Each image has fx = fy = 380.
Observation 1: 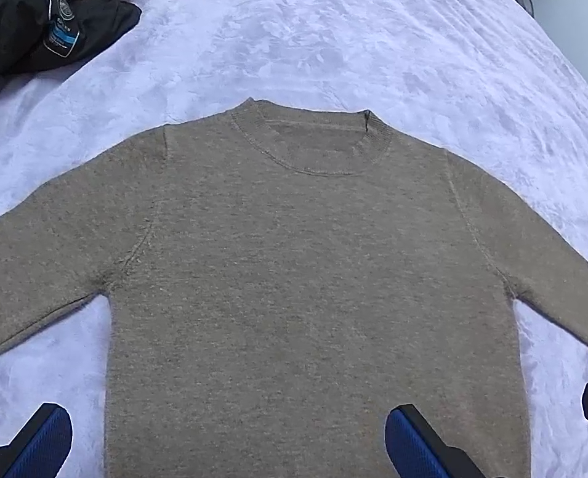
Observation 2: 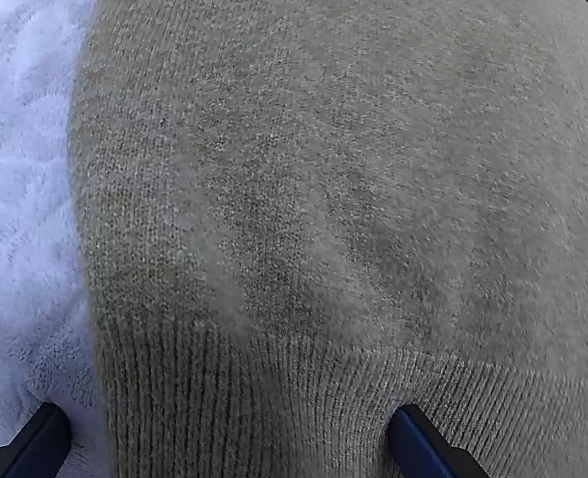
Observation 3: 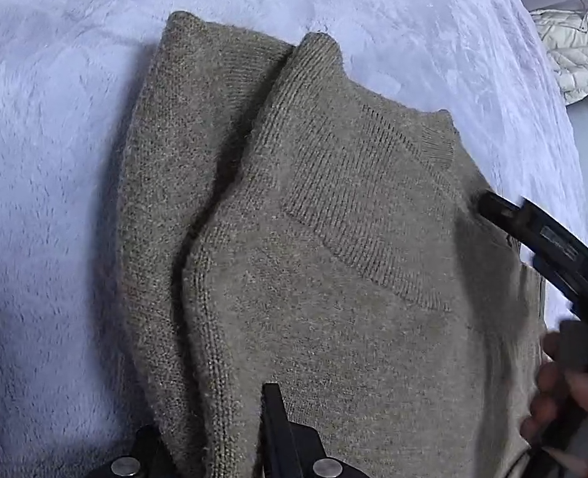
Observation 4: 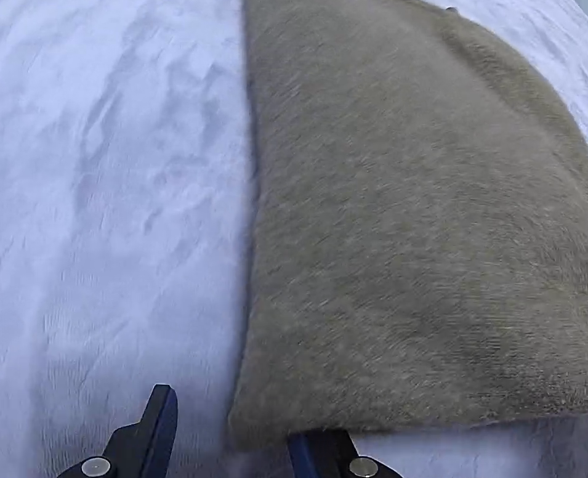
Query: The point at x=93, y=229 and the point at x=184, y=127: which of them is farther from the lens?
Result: point at x=184, y=127
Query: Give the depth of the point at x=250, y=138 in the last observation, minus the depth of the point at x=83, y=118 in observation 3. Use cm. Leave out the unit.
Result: 7.1
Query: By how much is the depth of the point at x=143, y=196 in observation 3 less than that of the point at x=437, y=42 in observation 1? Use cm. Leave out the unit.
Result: 45.7
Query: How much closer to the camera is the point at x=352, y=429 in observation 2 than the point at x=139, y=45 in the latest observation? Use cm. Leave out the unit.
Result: 8.9
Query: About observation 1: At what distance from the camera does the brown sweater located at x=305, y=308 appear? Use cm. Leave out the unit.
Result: 31.7
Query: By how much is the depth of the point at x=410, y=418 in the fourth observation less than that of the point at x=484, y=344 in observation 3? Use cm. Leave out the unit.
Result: 16.5
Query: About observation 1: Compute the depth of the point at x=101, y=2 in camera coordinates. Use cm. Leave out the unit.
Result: 38.5
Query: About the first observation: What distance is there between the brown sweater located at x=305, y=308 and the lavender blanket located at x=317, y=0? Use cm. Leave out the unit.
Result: 51.9
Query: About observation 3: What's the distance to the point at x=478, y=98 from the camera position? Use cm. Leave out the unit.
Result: 34.4
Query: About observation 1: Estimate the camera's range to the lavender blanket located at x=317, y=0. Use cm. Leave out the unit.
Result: 55.1
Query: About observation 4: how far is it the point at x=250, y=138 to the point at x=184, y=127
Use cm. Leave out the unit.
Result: 3.2
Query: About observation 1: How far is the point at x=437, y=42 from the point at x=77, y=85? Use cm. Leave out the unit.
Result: 55.8
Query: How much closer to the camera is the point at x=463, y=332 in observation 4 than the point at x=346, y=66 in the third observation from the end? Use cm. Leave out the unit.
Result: 2.2
